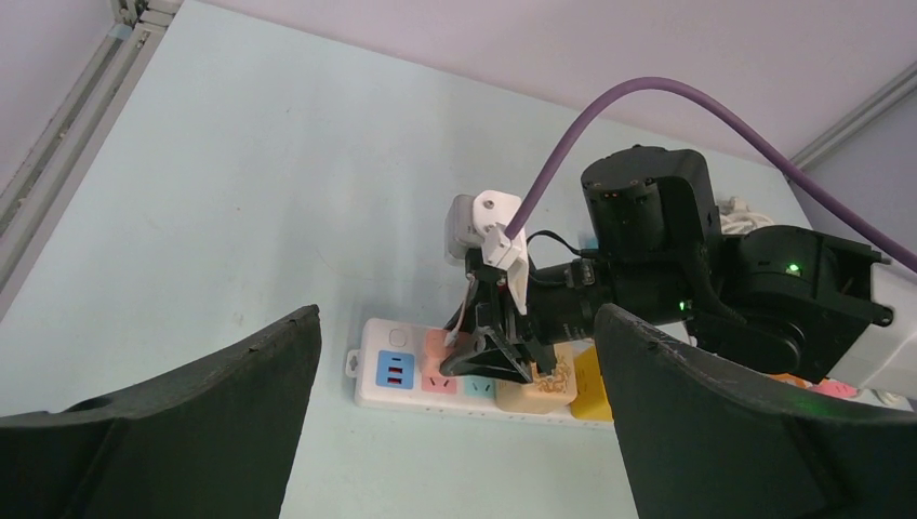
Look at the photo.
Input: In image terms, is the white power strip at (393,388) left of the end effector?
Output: yep
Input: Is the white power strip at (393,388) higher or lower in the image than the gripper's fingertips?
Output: The white power strip at (393,388) is lower in the image.
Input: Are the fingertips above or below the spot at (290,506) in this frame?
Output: In the frame, the fingertips are above the spot at (290,506).
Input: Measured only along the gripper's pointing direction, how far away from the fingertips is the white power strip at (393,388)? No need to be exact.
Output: Along the gripper's pointing direction, the white power strip at (393,388) lies ahead of the fingertips by 10 cm.
